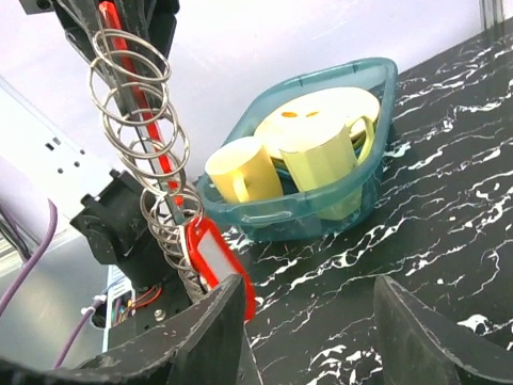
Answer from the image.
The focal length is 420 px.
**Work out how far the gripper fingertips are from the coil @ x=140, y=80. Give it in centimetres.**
approximately 11.2 centimeters

